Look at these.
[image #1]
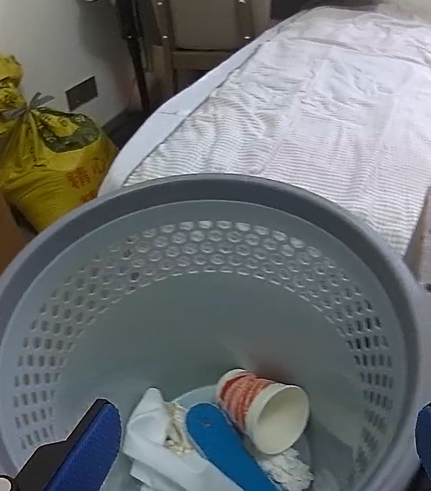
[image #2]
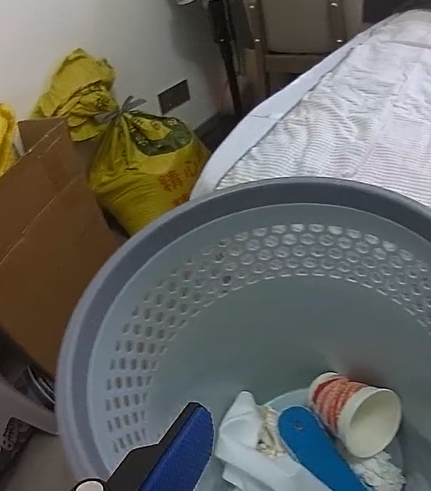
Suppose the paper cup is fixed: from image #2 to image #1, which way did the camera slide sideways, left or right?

right

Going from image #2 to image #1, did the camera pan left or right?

right

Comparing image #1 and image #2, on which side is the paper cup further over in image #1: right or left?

left

